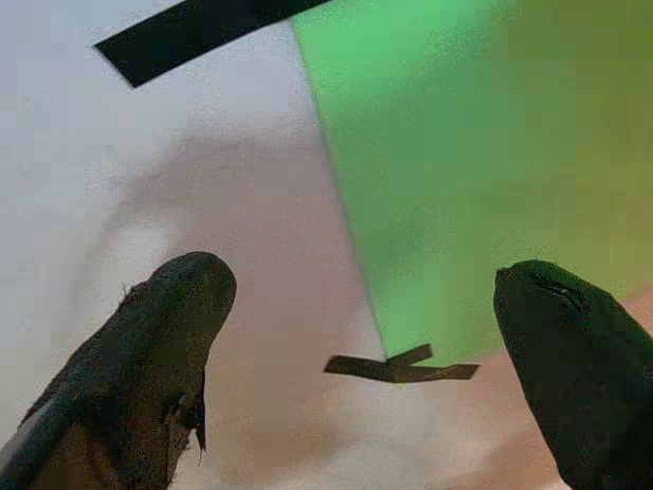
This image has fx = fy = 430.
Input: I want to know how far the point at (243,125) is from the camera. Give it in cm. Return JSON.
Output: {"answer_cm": 16.7}
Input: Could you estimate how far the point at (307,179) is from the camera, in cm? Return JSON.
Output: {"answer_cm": 18.9}
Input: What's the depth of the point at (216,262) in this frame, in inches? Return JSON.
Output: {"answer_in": 3.7}
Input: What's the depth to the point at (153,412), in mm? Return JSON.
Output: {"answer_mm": 64}
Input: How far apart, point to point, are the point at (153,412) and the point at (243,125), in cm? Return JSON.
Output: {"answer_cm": 12.6}
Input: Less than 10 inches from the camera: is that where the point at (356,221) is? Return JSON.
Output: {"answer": true}
